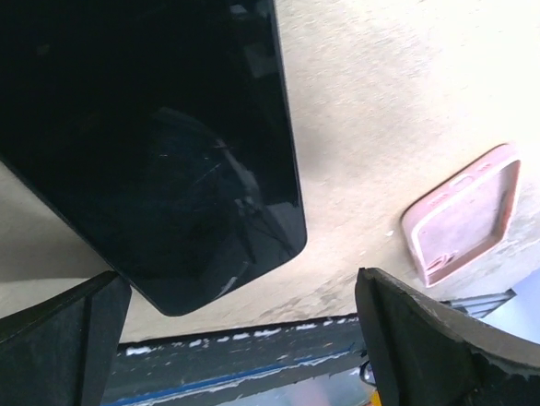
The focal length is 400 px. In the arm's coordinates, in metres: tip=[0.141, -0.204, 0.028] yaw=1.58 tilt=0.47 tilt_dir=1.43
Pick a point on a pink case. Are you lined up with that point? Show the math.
Pink case: pixel (457, 220)
Going straight down, the gripper lands at: (228, 248)
Offset right in the picture ≈ 0.168 m
Offset up in the picture ≈ -0.087 m (as if seen from straight overhead; perspective puts the point's pixel above the landing spot)
Picture right, in the arm's axes = (cos(yaw), sin(yaw)) = (cos(1.58), sin(1.58)) = (-0.009, 1.000)
Picture up, in the arm's axes = (-sin(yaw), cos(yaw)) = (-1.000, -0.009)
Move = offset right × picture right + offset up × picture up = 0.168 × (-0.009, 1.000) + (-0.087) × (-1.000, -0.009) = (0.085, 0.169) m
New position = tip + move = (0.141, -0.204) + (0.085, 0.169) = (0.226, -0.035) m
Distance to move = √(0.085² + 0.169²) = 0.189 m
Lined up (within 0.02 m)? 0.189 ≥ 0.02, so no
